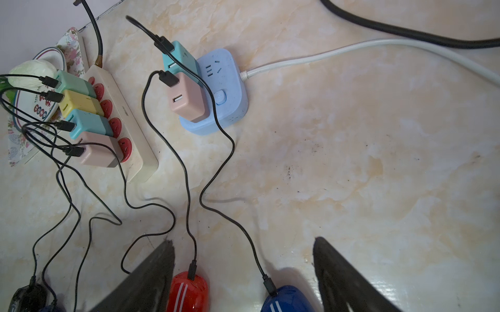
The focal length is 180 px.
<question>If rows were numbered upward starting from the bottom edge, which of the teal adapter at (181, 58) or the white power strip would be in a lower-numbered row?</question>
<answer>the white power strip</answer>
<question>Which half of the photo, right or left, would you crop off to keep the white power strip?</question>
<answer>right</answer>
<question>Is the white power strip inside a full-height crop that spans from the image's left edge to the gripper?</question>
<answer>yes</answer>
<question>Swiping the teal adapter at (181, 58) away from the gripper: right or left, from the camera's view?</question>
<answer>left</answer>
